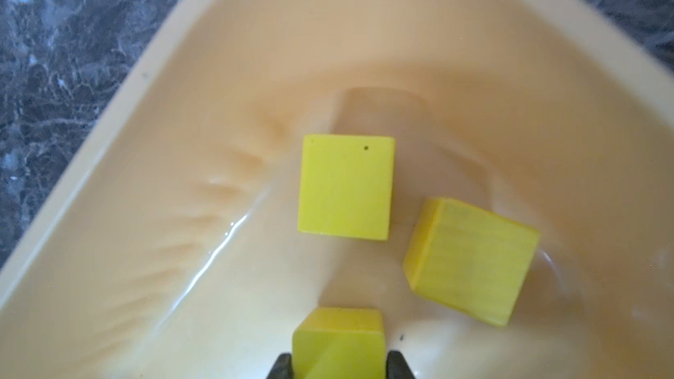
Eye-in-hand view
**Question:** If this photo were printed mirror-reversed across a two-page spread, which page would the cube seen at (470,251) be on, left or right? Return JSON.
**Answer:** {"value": "left"}

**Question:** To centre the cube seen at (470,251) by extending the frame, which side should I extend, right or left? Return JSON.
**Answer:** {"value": "right"}

